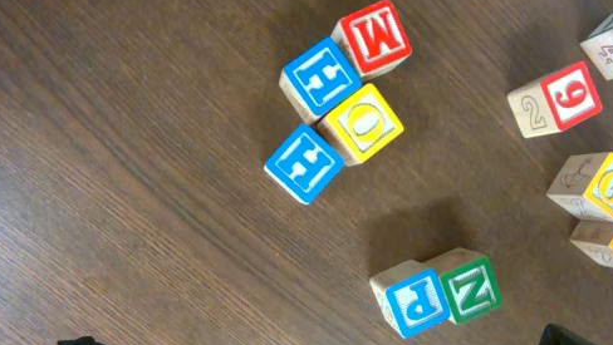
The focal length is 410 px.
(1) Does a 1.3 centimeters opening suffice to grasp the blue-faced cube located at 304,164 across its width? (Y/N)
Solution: N.
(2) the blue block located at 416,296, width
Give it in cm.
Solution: 2.9 centimeters.
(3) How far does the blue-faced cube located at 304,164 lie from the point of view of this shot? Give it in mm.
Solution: 205 millimeters.
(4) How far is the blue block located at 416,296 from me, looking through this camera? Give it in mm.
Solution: 216 millimeters.
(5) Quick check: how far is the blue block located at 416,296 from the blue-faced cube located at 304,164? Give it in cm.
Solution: 9.1 centimeters.
